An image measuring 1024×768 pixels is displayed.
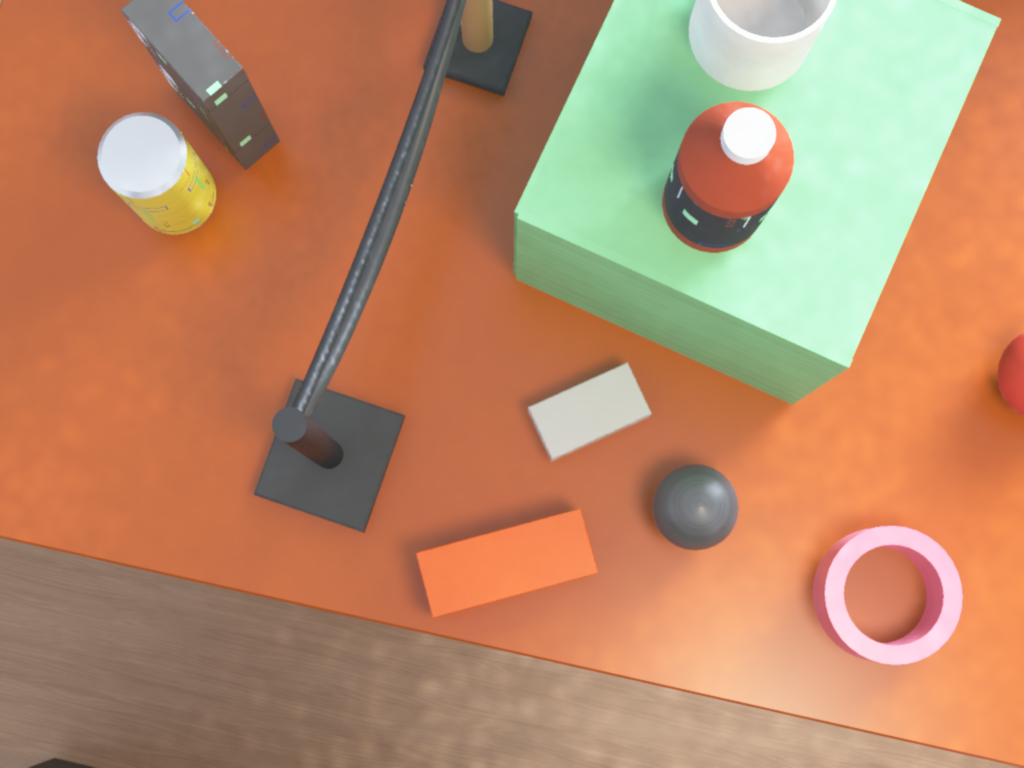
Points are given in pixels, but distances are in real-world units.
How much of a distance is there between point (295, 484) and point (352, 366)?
0.347 ft

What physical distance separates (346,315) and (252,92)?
18.8cm

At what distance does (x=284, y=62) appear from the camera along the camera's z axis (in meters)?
1.26

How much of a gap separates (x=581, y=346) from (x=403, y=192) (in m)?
0.21

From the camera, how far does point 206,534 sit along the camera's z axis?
1.21 metres

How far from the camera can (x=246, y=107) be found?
1.14 meters

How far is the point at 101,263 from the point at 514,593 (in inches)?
16.93

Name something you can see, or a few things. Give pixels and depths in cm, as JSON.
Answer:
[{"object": "bottle", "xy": [727, 176], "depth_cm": 90.1}]

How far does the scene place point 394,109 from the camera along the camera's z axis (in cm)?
125.3

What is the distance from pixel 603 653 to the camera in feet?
3.92

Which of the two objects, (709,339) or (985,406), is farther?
(985,406)

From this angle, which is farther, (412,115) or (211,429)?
(211,429)

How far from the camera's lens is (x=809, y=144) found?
1.04 meters

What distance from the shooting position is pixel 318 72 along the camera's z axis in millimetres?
1257

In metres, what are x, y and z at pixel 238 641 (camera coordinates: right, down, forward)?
(-0.358, 0.337, 1.989)

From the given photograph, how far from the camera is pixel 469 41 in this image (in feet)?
4.01

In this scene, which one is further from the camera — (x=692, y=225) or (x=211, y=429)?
(x=211, y=429)

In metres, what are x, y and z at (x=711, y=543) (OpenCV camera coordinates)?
(0.152, 0.122, 1.158)
